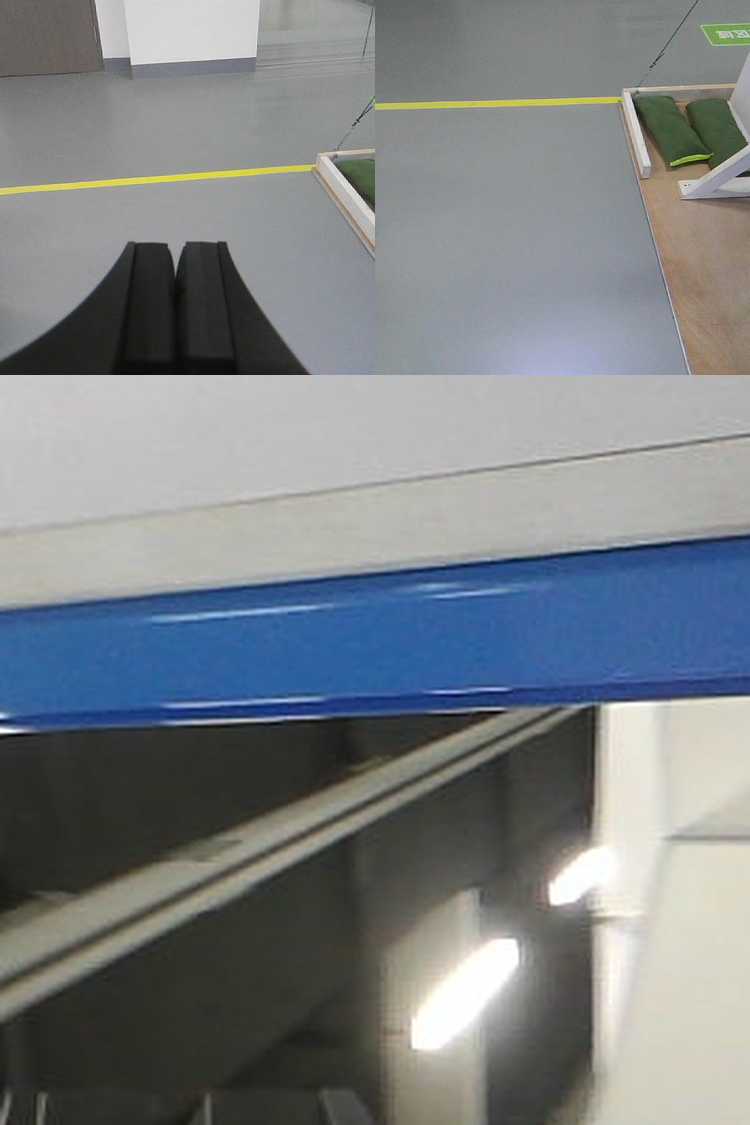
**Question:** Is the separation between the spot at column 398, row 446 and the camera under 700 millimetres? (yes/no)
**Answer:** Yes.

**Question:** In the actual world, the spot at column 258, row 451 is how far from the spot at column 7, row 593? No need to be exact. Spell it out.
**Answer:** One hundred twenty-three millimetres.

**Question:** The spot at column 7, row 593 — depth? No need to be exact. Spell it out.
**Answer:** Five hundred forty-six millimetres.

